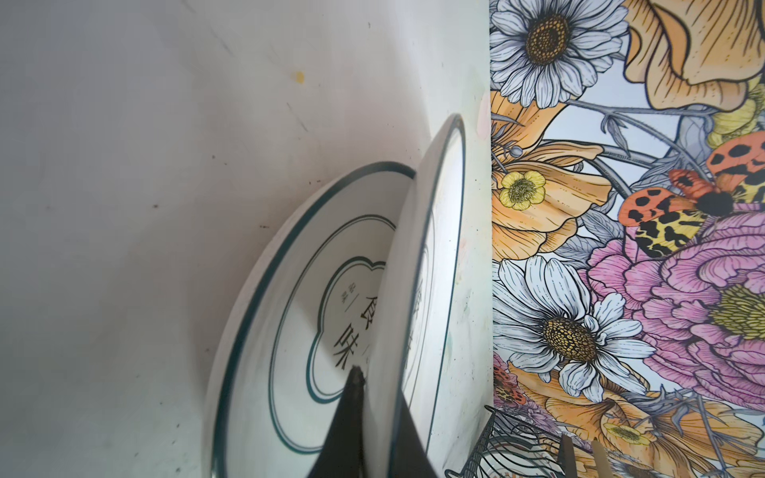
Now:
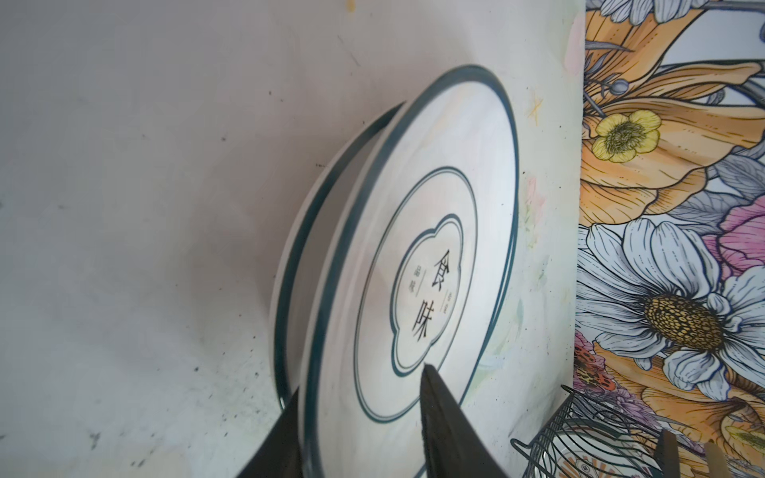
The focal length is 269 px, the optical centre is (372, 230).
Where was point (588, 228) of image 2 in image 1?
[499, 263]
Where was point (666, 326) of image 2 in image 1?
[559, 343]
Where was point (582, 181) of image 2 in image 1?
[493, 223]
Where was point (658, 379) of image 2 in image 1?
[556, 389]
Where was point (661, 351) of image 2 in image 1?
[557, 365]
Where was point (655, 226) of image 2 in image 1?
[546, 262]
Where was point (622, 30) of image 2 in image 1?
[516, 109]
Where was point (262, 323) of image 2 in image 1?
[188, 407]
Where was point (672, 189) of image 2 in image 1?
[556, 233]
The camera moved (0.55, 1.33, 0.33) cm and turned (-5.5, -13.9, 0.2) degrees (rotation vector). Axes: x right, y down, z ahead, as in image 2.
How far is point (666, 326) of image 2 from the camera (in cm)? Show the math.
In image 1: (559, 343)
Lens distortion: small
With the camera's turn undone = (559, 343) rotated by (5.5, 13.9, -0.2) degrees = (667, 335)
Parallax in y = 335 - 326 = 9 px, too small to triangulate
Estimated depth ≈ 41.1 cm
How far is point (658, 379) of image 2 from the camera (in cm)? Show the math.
In image 1: (556, 389)
Lens distortion: small, but non-square pixels can throw off triangulation
Estimated depth ≈ 48.6 cm
